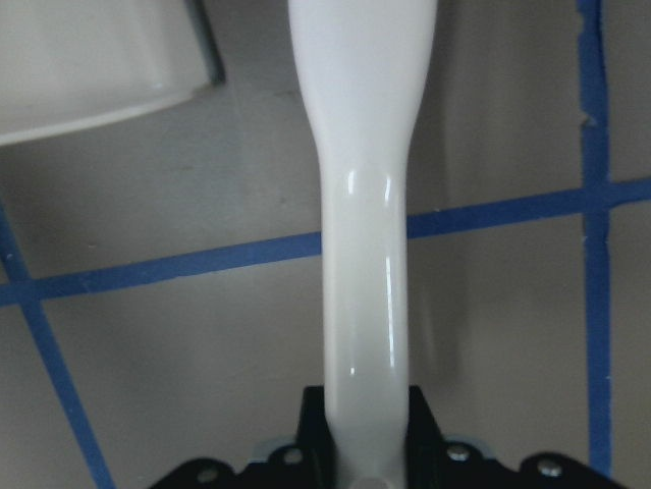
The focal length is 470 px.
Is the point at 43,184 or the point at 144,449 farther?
the point at 144,449

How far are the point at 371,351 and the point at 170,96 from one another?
0.120 m

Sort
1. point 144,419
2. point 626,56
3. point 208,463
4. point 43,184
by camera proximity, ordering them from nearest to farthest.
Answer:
point 208,463
point 626,56
point 43,184
point 144,419

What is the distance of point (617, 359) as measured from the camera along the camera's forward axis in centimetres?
20.2

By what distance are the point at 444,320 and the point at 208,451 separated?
0.131 meters

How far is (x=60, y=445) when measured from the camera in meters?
0.234

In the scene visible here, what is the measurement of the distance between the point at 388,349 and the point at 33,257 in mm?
162

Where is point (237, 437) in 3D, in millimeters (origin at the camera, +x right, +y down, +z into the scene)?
(-42, 92, 226)

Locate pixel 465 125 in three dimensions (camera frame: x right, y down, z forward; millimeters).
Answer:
(52, -44, 174)

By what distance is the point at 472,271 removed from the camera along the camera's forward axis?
193mm

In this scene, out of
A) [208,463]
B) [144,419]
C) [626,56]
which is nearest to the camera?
[208,463]

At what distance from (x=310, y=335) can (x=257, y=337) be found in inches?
0.92

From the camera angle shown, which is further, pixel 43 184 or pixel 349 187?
pixel 43 184

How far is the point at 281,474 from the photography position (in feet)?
0.349

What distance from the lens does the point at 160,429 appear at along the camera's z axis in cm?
22.7

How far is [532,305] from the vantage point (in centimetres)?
19.6

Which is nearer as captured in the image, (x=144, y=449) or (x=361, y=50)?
(x=361, y=50)

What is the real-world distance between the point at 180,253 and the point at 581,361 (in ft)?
0.583

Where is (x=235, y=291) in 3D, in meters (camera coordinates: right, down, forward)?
(-0.038, 0.020, 0.201)

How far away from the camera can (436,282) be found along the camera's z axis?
0.640 ft

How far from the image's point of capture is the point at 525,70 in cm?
16.7

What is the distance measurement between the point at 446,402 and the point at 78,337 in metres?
0.169

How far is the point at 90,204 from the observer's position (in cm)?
19.2
